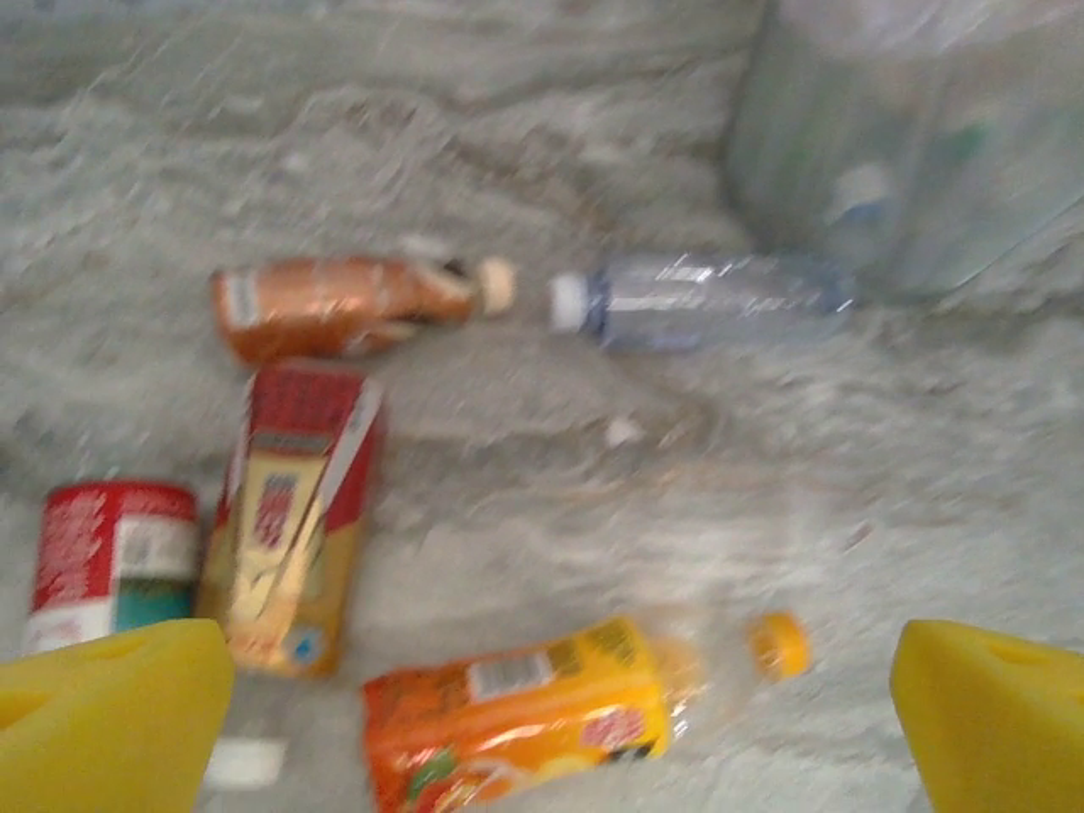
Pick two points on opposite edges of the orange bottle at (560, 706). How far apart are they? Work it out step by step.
Actual span ≈ 19.8 cm
Endpoints: (367, 755), (806, 646)
Span in the image = √((806 - 367)² + (755 - 646)²) = 452 px
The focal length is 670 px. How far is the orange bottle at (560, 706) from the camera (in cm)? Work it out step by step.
Distance = focal length × actual span / span in the image = 670 × 19.8 / 452 = 29.3 cm
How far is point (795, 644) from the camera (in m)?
0.307
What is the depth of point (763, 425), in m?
0.405
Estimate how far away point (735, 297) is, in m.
0.403
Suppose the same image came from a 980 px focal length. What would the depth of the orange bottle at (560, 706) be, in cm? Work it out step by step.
Distance = focal length × actual span / span in the image = 980 × 19.8 / 452 = 42.9 cm
